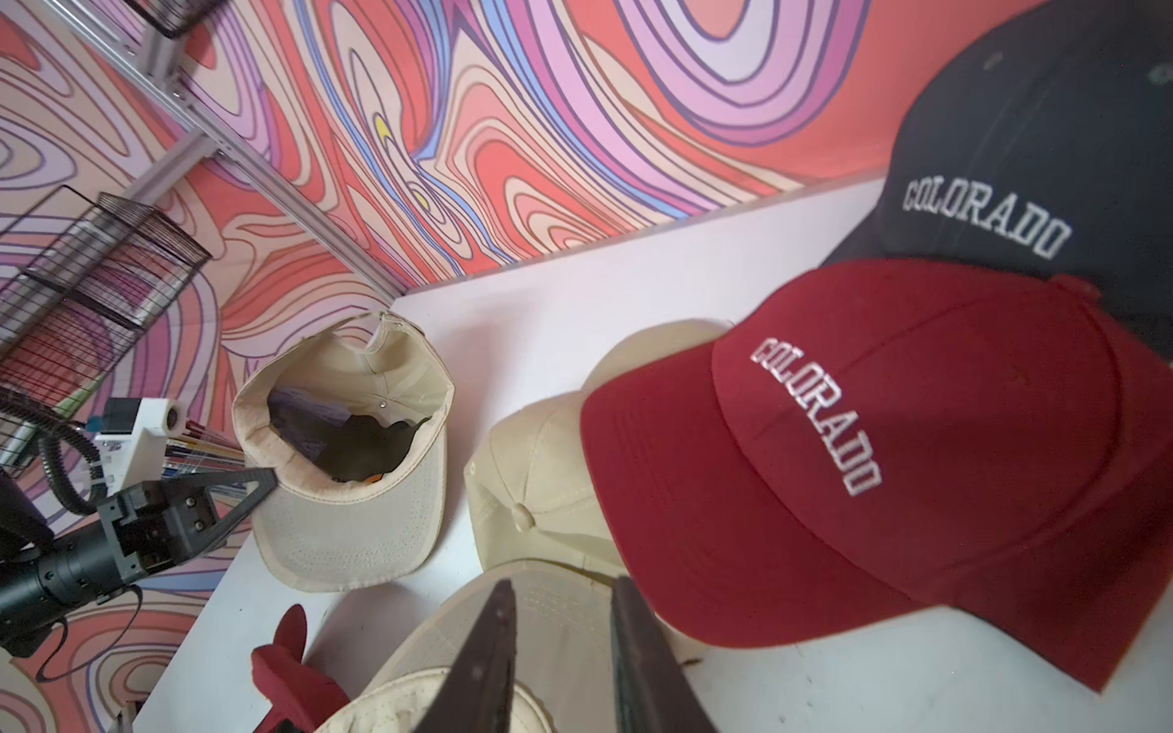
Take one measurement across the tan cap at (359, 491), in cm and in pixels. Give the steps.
Actual span ≈ 24.5 cm
Opposite edges: (329, 329), (376, 583)
Span in the image = √((376 − 329)² + (583 − 329)²) = 258 px
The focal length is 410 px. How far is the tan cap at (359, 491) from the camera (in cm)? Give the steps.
Distance from the camera = focal length × actual span ÷ span in the image = 410 × 24.5 ÷ 258 = 38.9 cm
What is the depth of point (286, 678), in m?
0.273
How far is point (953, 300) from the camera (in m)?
0.173
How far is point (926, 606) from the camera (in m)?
0.193
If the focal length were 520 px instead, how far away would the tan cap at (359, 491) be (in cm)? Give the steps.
Distance from the camera = focal length × actual span ÷ span in the image = 520 × 24.5 ÷ 258 = 49.4 cm
